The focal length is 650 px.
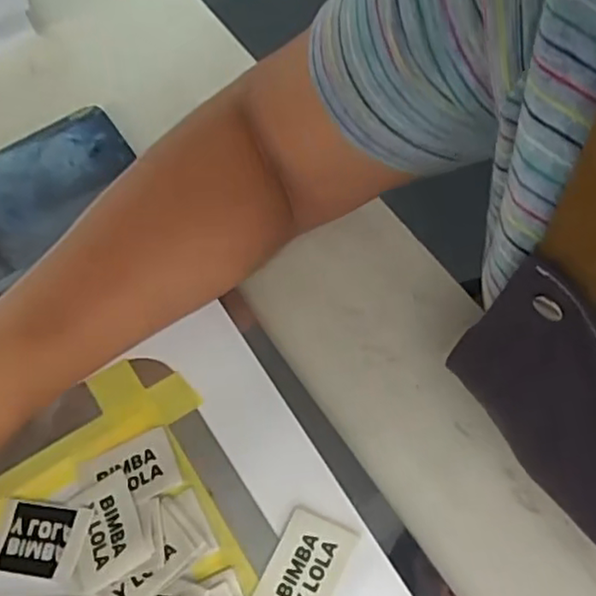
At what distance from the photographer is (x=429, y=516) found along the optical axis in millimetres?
321

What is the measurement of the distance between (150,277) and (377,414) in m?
0.139

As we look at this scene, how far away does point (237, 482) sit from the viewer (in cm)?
31.9

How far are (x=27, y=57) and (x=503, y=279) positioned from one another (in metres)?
0.403

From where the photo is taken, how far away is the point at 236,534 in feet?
1.003

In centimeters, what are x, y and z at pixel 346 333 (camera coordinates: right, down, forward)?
(2.9, 2.2, 37.8)

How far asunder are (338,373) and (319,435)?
0.042 metres

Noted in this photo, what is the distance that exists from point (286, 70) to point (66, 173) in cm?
17.7

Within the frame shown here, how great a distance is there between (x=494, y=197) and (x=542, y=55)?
0.073 meters

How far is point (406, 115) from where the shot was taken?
280 millimetres

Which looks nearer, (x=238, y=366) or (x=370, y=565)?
(x=370, y=565)

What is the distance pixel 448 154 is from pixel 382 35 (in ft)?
0.198

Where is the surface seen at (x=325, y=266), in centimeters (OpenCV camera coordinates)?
(1.8, -1.9, 40.3)

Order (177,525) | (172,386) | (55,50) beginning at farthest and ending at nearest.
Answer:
(55,50) → (172,386) → (177,525)

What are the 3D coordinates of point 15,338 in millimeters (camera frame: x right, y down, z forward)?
(-125, 19, 295)

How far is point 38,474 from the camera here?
1.080 feet

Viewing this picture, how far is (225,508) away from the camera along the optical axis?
31.3cm

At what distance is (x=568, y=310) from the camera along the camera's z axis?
0.224m

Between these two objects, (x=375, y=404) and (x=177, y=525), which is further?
(x=375, y=404)

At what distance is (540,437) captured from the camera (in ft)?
0.850

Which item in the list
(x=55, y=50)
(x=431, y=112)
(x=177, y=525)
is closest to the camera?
(x=431, y=112)

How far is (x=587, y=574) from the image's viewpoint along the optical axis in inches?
11.79
